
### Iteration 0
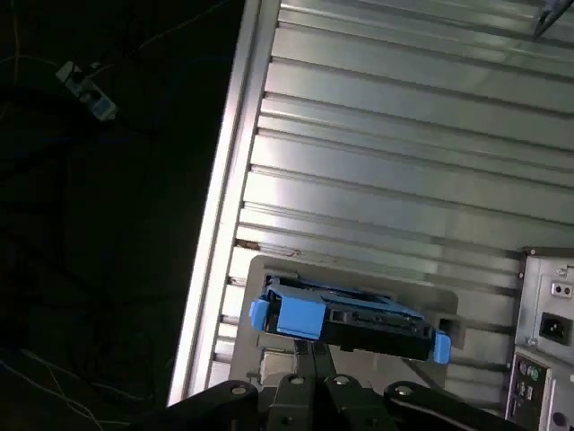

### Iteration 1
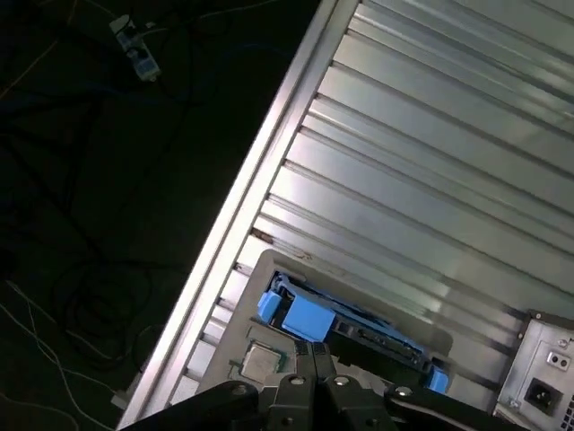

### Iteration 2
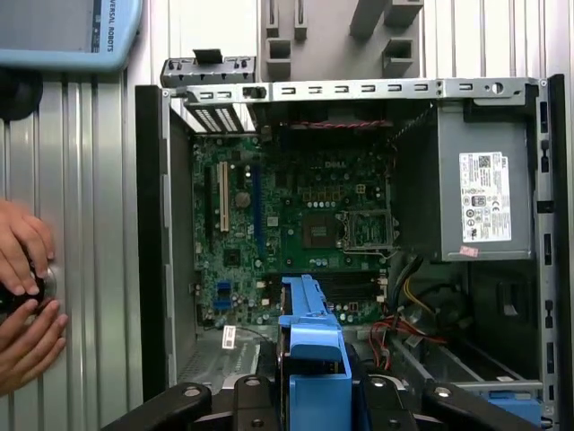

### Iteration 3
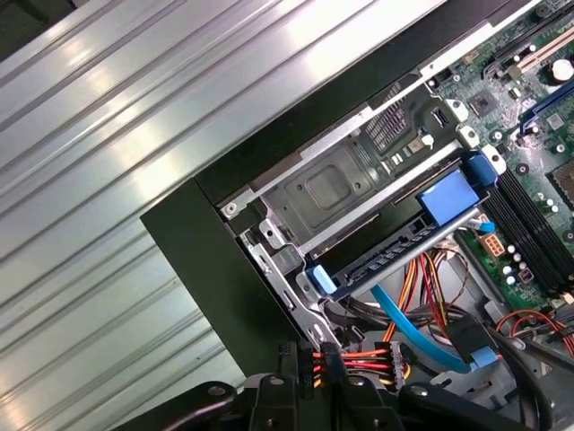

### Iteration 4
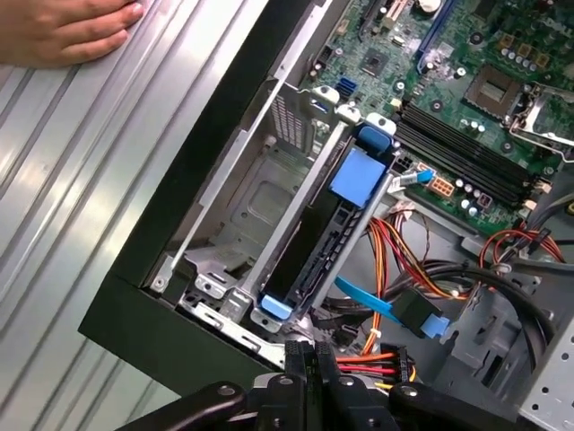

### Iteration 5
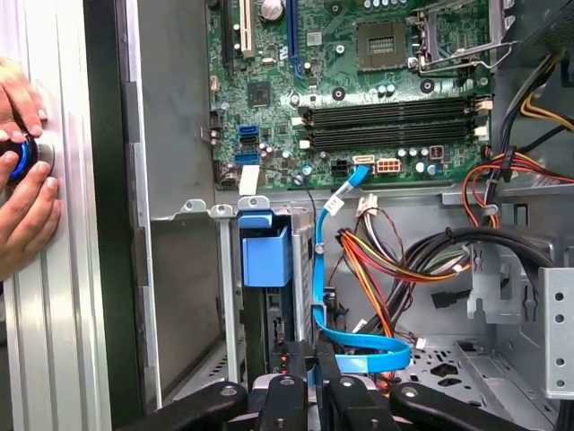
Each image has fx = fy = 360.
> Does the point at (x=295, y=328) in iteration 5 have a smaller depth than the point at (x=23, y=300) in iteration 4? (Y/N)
Y
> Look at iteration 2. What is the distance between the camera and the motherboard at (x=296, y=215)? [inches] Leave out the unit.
17.6
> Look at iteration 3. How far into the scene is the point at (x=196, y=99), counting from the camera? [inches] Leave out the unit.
14.2
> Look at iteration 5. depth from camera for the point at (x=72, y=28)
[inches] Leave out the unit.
14.7
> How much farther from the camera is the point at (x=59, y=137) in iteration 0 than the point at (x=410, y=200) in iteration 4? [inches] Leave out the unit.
33.5
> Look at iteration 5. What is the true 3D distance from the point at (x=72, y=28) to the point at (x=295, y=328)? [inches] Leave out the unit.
15.5
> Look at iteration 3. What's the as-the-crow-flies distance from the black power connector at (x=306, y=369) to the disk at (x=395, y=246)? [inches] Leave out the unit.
3.5
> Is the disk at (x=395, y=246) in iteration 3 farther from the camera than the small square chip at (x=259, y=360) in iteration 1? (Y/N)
N
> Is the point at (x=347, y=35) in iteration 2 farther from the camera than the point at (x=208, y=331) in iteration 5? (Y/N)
Y
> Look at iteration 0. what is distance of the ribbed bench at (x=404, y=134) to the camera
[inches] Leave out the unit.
14.9
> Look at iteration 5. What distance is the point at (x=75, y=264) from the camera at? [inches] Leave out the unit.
15.3
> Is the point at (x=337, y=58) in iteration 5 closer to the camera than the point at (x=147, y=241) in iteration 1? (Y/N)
Y
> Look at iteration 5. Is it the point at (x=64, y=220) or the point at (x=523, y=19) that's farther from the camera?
point at (x=64, y=220)
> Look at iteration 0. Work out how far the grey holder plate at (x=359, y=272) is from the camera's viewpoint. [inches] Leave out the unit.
14.6
